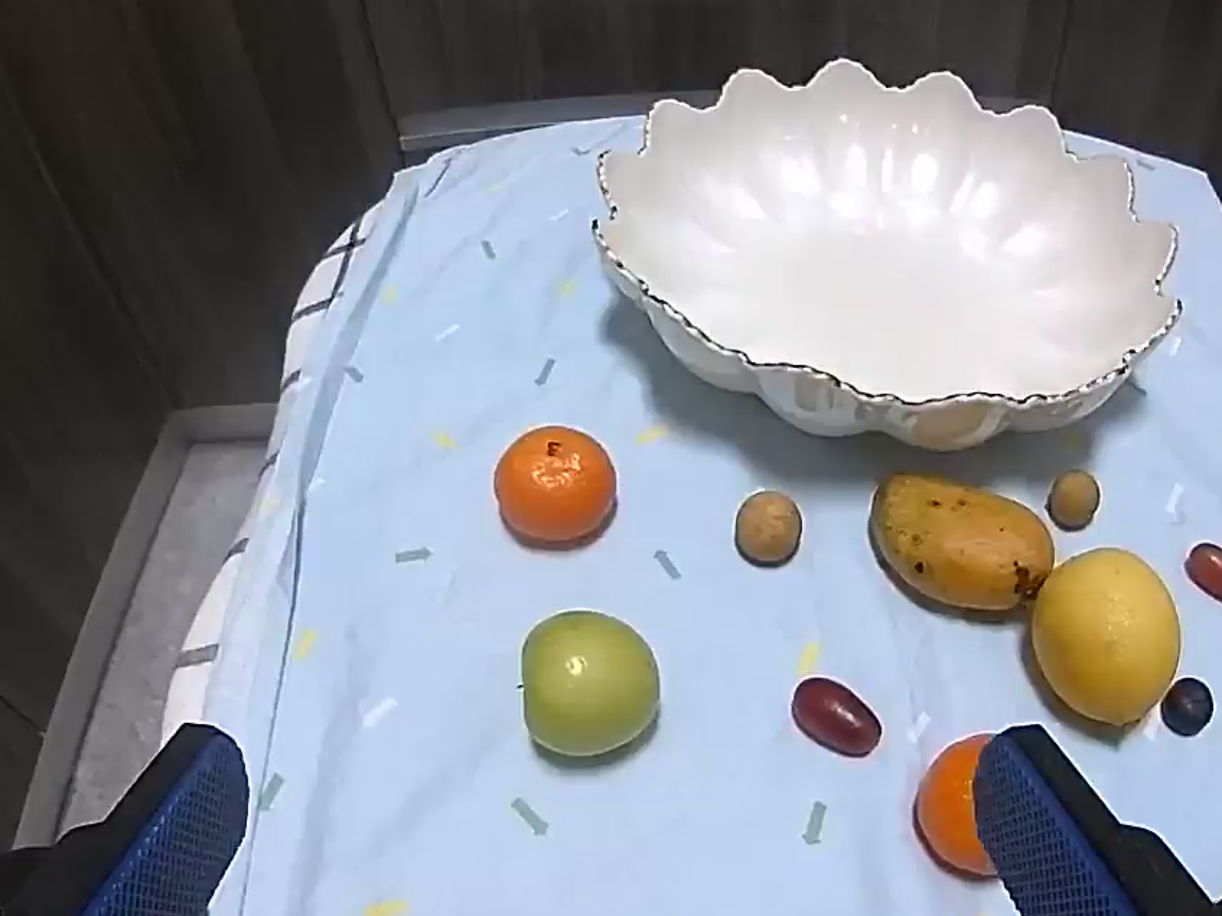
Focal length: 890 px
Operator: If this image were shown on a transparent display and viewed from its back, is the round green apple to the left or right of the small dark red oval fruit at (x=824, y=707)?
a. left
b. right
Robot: b
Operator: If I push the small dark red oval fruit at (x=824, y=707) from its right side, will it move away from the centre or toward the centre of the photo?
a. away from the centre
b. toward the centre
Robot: b
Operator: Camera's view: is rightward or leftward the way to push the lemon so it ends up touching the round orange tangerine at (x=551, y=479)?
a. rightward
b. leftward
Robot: b
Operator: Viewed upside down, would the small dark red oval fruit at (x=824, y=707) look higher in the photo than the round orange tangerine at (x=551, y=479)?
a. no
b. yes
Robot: b
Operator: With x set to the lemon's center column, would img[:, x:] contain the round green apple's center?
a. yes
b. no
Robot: b
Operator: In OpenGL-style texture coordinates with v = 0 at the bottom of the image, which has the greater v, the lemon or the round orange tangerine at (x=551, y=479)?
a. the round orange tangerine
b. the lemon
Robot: a
